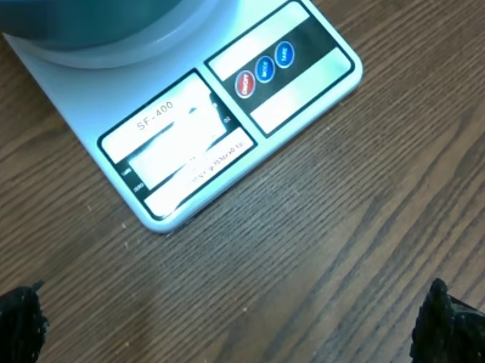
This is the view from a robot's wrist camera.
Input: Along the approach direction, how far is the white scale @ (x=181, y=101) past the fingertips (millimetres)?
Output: 139 millimetres
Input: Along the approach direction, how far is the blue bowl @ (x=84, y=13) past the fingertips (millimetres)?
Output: 98 millimetres
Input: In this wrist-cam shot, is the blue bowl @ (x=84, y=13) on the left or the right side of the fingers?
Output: left
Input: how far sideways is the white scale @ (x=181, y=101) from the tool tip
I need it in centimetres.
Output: left 2.9 centimetres
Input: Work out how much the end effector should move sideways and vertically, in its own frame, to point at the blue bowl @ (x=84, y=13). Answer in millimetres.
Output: left 60 millimetres / up 60 millimetres
